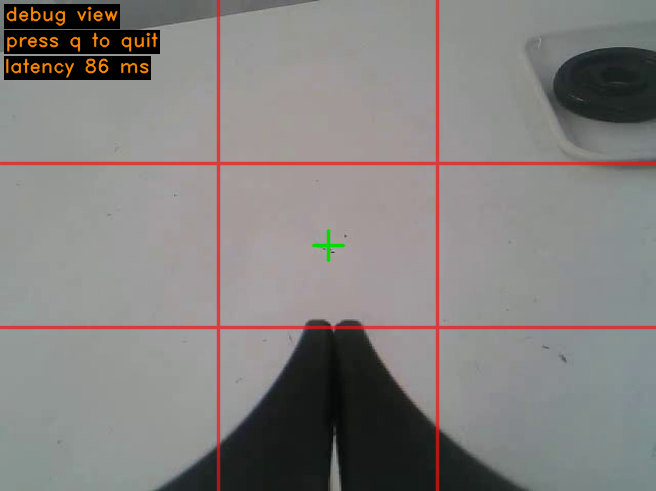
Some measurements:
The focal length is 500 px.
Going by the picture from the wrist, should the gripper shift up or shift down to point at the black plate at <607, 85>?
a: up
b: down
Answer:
a: up
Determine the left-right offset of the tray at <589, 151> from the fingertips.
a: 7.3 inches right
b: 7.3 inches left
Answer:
a: 7.3 inches right
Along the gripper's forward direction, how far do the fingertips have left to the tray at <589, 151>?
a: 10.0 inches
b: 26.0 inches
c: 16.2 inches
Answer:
a: 10.0 inches
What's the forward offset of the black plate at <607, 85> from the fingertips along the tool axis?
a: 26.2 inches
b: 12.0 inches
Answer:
b: 12.0 inches
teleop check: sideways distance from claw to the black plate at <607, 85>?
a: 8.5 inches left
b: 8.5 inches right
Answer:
b: 8.5 inches right
